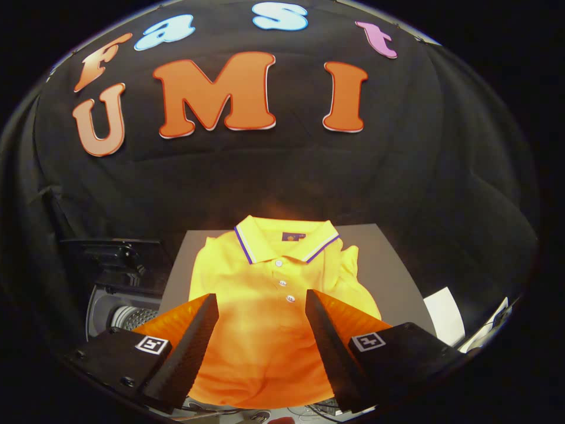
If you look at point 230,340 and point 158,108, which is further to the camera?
point 158,108

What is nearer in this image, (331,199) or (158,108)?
(158,108)

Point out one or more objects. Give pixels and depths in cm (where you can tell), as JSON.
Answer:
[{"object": "small dark label", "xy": [292, 237]}, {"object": "yellow polo shirt", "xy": [269, 294]}, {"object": "table", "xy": [392, 265], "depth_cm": 29.2}, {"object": "square black-and-white coded marker", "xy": [151, 345]}]

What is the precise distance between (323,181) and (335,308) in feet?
2.079

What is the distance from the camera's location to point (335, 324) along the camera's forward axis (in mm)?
93

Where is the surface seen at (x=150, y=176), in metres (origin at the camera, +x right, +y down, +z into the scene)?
(-0.495, -0.158, 0.579)

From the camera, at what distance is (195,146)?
0.550m

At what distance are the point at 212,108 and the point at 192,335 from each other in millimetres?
625

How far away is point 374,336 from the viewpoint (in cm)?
6.5

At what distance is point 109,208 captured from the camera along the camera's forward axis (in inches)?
24.25

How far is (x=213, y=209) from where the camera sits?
0.709 meters

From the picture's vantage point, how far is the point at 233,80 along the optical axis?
428 millimetres

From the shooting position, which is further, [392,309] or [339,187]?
[339,187]

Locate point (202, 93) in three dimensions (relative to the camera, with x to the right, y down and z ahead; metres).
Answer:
(-0.233, -0.426, 0.437)

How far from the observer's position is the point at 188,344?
0.064 metres

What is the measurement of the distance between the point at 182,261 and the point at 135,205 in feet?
1.978

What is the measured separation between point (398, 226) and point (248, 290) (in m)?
1.005

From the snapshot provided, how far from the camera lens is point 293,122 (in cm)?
54.7
